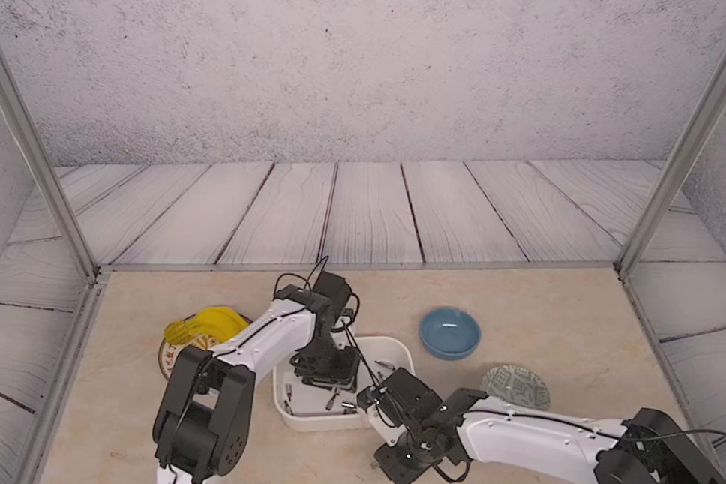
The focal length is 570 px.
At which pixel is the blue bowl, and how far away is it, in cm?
(451, 335), 109.2 cm
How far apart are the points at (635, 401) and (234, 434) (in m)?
0.770
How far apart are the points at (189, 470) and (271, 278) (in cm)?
64.8
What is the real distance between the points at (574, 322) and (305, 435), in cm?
59.4
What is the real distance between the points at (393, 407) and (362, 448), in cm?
24.4
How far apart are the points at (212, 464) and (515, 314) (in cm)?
75.5
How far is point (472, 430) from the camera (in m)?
0.629
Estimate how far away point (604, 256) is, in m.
1.256
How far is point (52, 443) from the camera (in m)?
0.981
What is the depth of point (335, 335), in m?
0.961
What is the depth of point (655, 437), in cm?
49.6
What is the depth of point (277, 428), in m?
0.985
